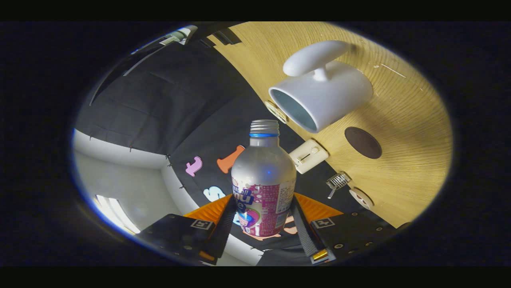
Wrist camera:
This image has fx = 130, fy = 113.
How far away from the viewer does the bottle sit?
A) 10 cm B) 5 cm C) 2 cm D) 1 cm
A) 10 cm
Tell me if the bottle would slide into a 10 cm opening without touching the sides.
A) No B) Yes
B) Yes
